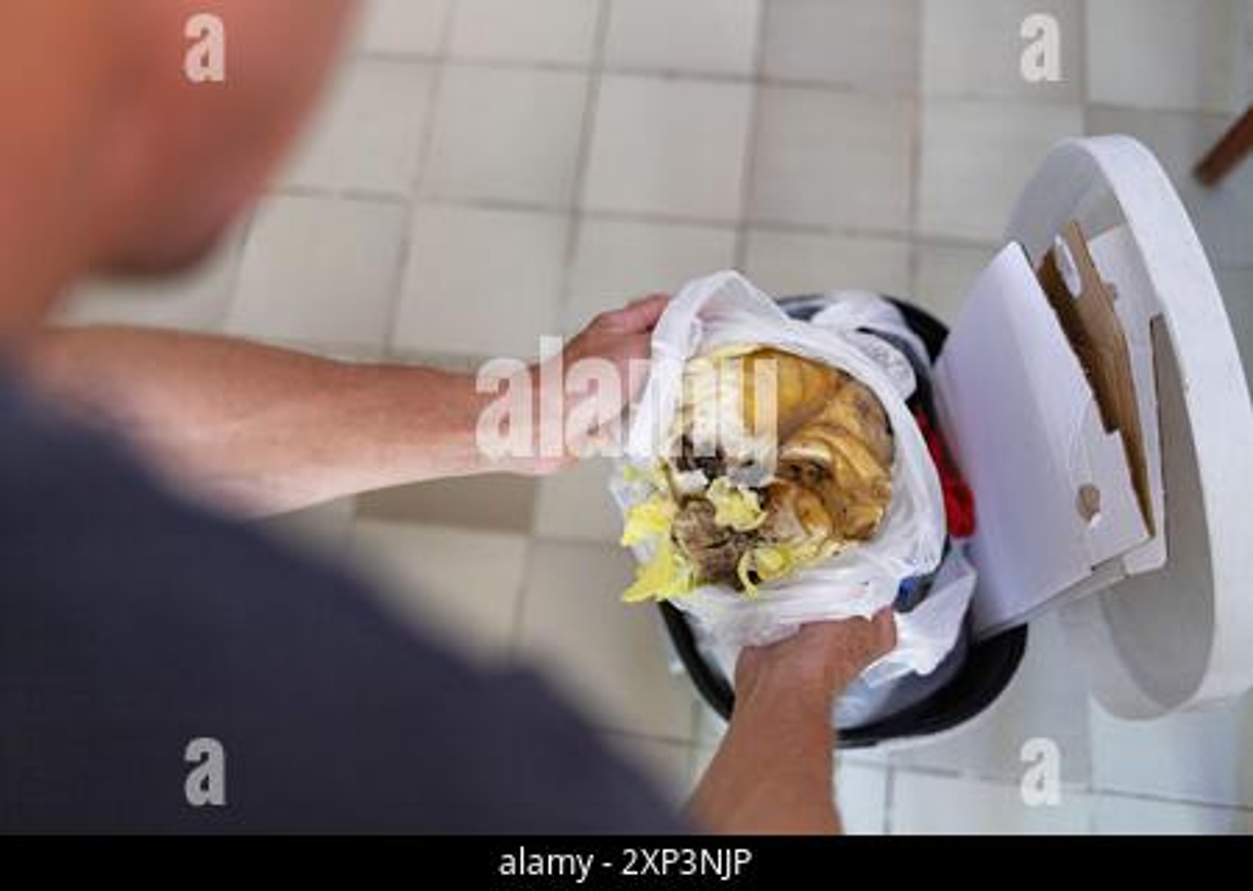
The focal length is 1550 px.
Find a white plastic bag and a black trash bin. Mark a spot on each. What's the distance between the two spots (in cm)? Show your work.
White plastic bag: at (850, 566), depth ≈ 93.1 cm
Black trash bin: at (950, 694), depth ≈ 102.9 cm
Difference across the image ≈ 12.3 cm
Depth difference = 102.9 - 93.1 = 9.8 cm
Total distance = √(difference across the image² + depth difference²) = √(12.3² + 9.8²) = 15.7 cm
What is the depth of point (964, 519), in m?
1.042
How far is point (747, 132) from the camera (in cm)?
139.4
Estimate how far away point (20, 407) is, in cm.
50.2
